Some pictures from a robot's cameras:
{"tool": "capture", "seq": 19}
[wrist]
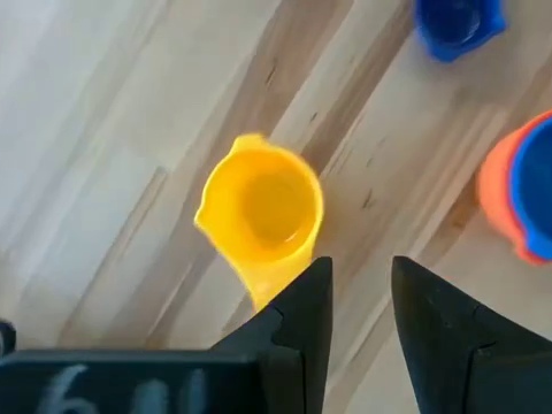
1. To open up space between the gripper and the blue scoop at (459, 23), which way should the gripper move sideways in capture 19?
Left
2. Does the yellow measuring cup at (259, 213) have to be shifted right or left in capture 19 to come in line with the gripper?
Right
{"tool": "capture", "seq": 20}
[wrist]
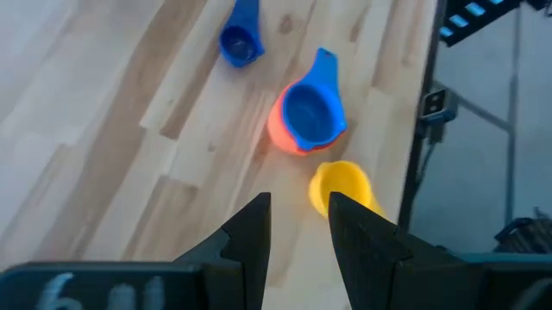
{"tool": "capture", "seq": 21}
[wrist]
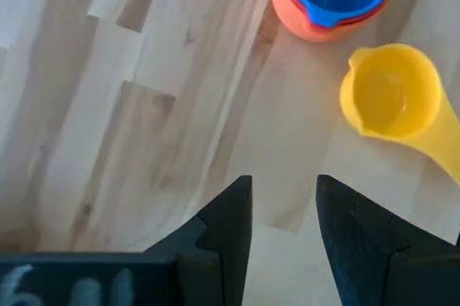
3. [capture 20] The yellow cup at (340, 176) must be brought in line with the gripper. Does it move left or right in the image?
Left
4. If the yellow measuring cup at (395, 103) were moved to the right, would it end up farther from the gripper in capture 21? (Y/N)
Y
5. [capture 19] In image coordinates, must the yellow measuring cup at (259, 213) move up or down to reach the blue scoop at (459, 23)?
Up
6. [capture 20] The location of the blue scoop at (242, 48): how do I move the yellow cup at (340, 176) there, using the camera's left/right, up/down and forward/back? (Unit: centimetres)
Left by 12.3 centimeters; up by 16.6 centimeters; forward by 1.6 centimeters
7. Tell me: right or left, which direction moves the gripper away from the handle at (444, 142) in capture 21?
Left
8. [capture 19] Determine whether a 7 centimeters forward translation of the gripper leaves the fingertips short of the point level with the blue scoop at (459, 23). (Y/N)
Y
